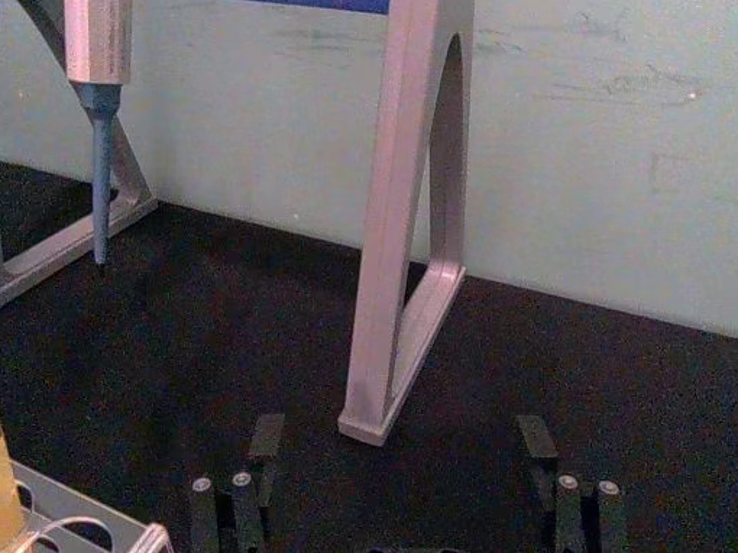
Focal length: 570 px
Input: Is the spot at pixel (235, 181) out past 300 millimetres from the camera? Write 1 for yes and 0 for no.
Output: 1
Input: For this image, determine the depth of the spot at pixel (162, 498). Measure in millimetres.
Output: approximately 278 millimetres
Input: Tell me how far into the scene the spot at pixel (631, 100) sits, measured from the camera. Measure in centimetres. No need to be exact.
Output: approximately 33 centimetres
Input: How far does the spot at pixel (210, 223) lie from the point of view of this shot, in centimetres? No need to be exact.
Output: approximately 48 centimetres
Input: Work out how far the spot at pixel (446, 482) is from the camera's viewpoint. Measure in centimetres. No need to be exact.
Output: approximately 29 centimetres
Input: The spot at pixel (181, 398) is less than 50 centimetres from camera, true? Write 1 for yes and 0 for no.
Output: 1
